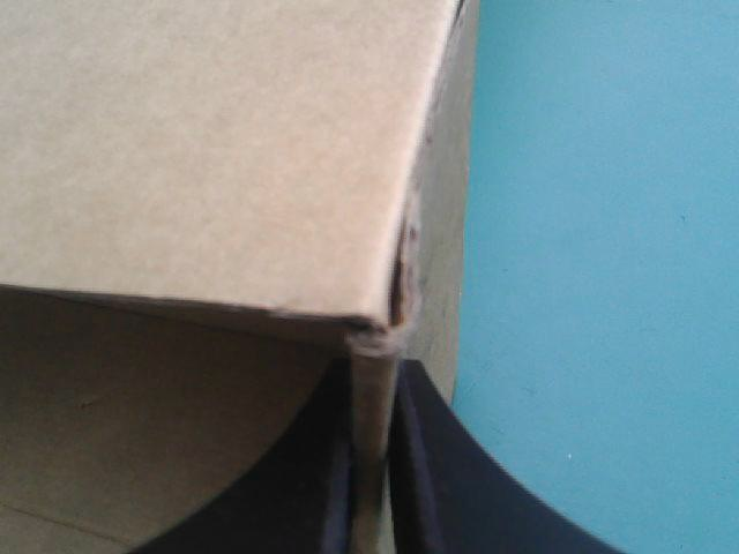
Prompt: Camera-to-point at (437,472) range? Tell me briefly.
Response: 7.7 cm or so.

Prompt: How far into the scene is the point at (558,334), counting from the camera? Tell me briefly.
Response: Estimated at 26.4 cm.

Prompt: How far into the scene is the point at (478,479), counting from the camera? Answer in a sentence.
Response: It's 7.6 cm away.

Prompt: If you measured from the camera, would the point at (485,129) or the point at (627,287) be closer? Answer in a sentence.
Response: The nearer one is the point at (627,287).

Prompt: how far the point at (627,287) from the point at (558,334)
Answer in a sentence.
Response: I get 4.1 cm.

